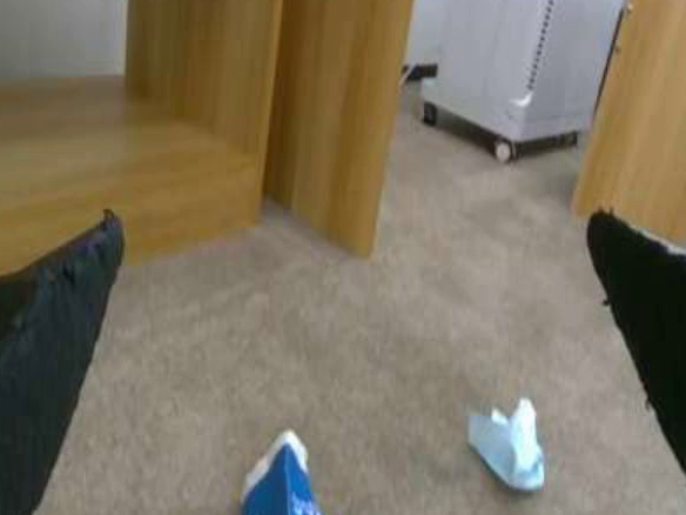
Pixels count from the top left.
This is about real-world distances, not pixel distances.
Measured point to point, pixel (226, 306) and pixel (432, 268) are 36cm apart.
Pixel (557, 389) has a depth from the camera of 74cm.
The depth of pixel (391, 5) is 78cm.
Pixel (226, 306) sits 71cm from the camera.
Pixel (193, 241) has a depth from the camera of 81cm.
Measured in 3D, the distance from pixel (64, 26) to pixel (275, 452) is 88cm.
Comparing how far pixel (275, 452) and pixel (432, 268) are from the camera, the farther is pixel (432, 268).
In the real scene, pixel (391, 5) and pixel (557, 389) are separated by 44cm, point to point.
